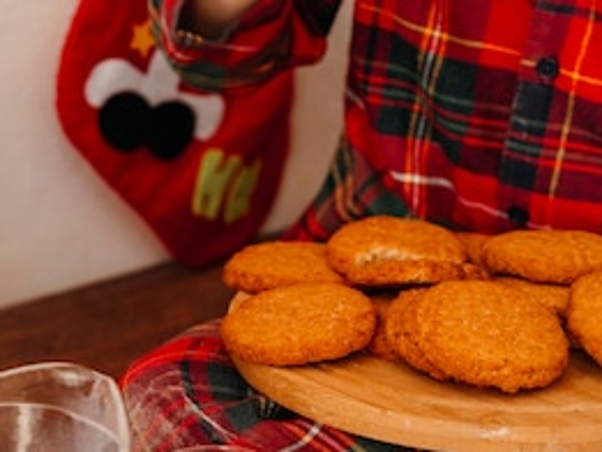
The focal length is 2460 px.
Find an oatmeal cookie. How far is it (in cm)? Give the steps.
Location: (490, 335)
Opposite edges: (414, 314), (568, 358)
Size in the image = sqrt((568 - 414)**2 + (358 - 314)**2) = 160 px
True size ~ 7.9 cm
Depth = focal length * true size / size in the image = 2460 * 7.9 / 160 = 121.5 cm
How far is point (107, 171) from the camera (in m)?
1.620
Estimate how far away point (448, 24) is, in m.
1.429
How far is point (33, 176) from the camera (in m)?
1.624
